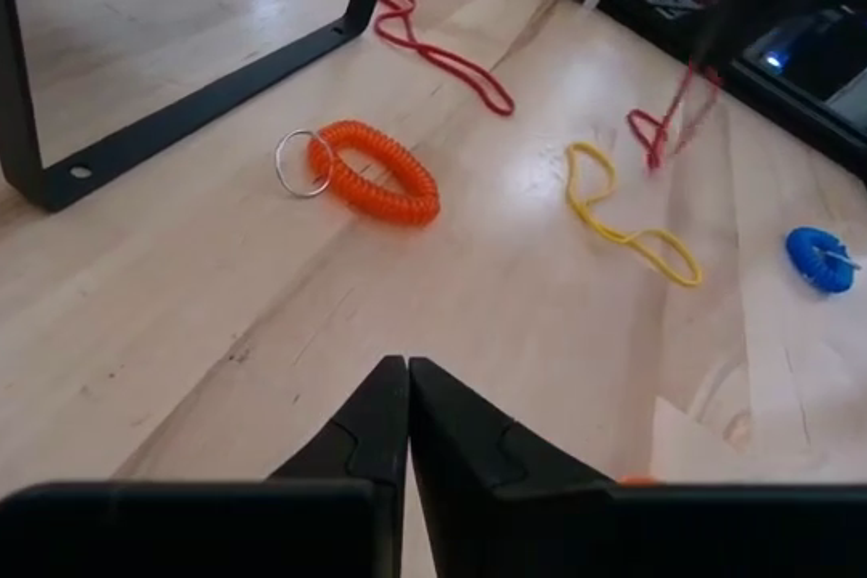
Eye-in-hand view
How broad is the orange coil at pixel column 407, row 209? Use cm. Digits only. 5.9
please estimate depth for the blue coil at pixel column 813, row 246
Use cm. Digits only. 33.0
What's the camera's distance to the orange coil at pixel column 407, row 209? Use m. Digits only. 0.205
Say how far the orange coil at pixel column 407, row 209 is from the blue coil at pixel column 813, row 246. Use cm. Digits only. 29.9
